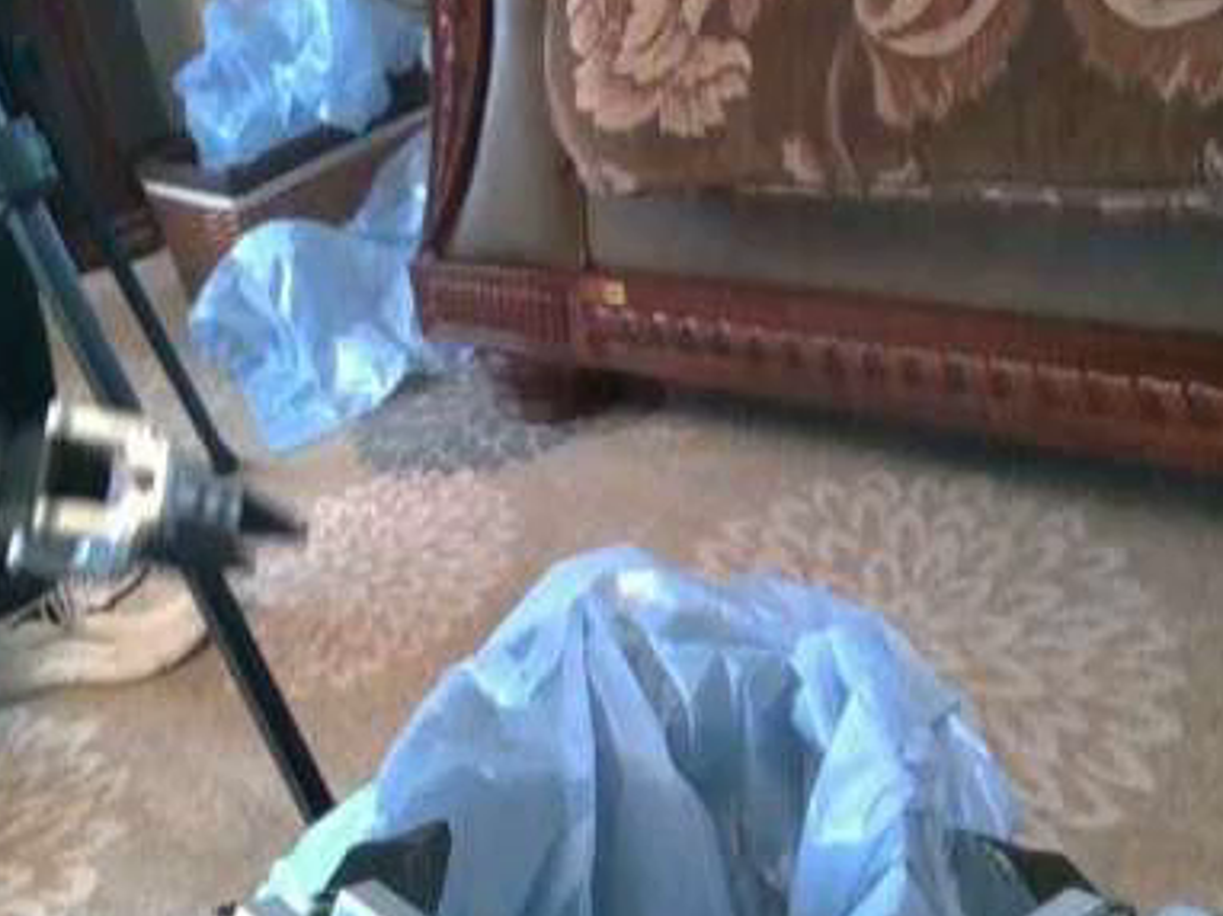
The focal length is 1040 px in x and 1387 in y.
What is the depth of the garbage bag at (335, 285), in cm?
142.0
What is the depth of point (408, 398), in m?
1.402
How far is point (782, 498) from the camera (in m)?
1.059
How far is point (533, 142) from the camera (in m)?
1.101
